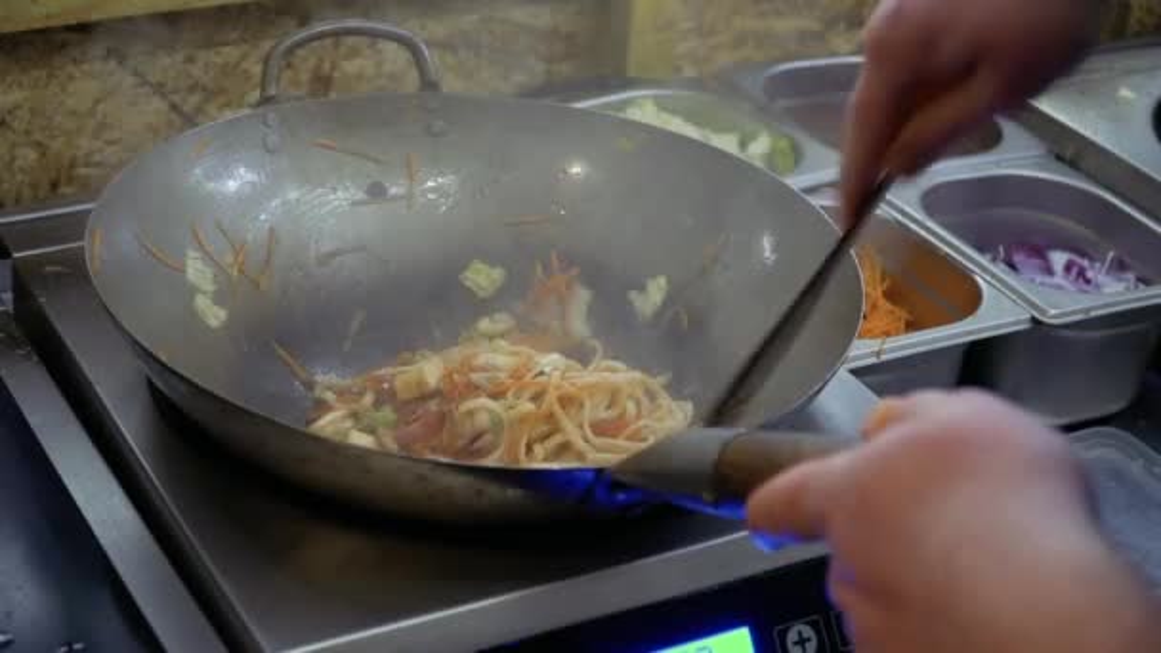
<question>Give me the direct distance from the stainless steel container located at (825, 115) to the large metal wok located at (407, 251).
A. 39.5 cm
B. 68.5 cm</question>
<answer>A</answer>
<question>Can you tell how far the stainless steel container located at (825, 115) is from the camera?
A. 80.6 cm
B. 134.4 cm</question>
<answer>B</answer>
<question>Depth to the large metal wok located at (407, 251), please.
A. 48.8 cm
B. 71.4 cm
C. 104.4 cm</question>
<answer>C</answer>
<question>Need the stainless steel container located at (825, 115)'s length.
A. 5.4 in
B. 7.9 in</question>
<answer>B</answer>
